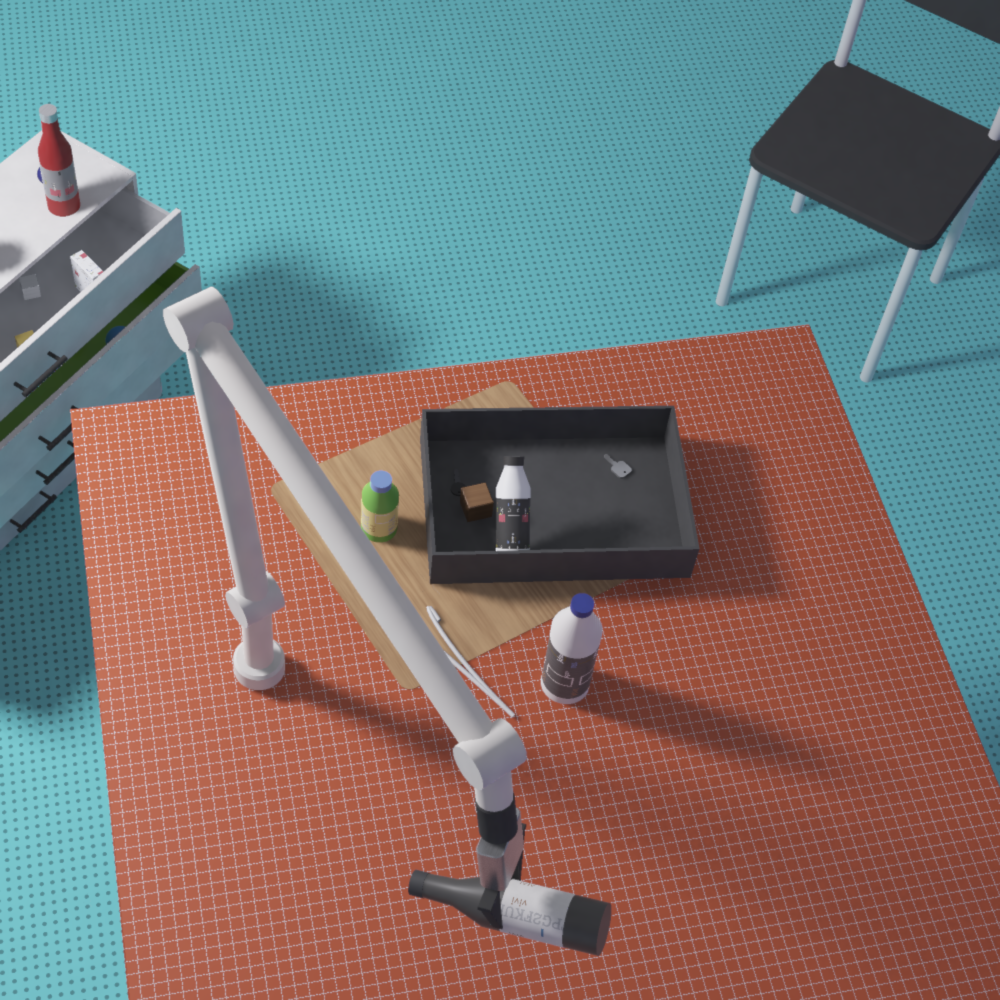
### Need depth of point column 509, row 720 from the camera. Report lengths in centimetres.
Approximately 240cm.

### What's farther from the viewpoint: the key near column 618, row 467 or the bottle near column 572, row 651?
The key.

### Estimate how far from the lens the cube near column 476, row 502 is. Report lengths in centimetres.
Approximately 256cm.

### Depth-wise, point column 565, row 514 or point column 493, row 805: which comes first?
Point column 493, row 805.

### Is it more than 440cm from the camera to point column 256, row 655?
No.

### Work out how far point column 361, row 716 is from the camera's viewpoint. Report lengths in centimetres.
Approximately 239cm.

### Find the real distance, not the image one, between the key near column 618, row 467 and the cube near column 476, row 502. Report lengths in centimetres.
Approximately 24cm.

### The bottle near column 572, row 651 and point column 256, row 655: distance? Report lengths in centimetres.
Approximately 42cm.

